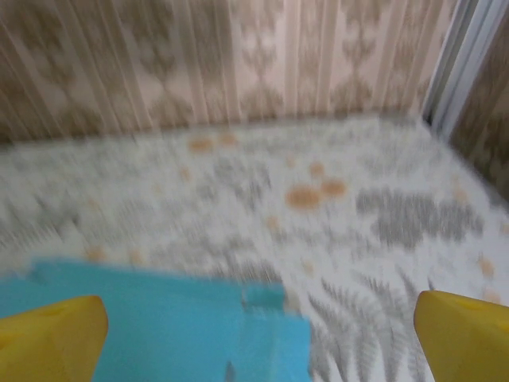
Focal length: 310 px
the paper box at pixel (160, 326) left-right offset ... 3.2 in left
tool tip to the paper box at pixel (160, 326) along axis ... 4.7 in
